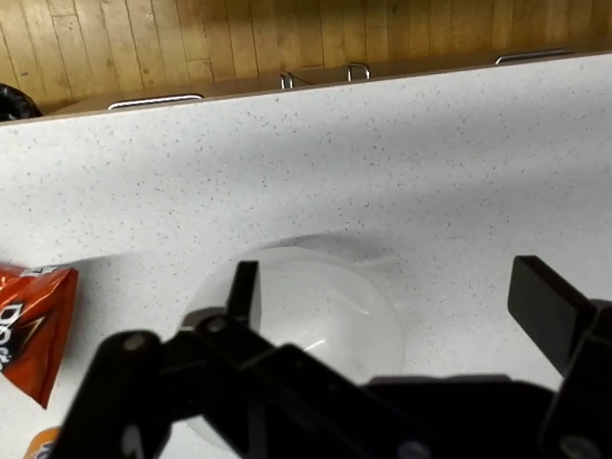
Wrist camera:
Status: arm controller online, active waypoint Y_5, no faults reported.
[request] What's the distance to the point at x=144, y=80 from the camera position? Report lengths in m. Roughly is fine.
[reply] 1.22
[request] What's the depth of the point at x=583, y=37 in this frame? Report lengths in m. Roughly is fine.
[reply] 1.40
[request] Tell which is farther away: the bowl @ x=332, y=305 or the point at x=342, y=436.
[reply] bowl @ x=332, y=305
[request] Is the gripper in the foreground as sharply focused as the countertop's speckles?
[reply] No, it appears blurrier.
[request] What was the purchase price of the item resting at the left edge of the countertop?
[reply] The photo cannot show its price.
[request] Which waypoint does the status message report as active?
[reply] The status message reports Y_5 as the active waypoint.
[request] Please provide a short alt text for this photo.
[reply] A black gripper is positioned above a speckled pale countertop holding a translucent round bowl and a snack packet.
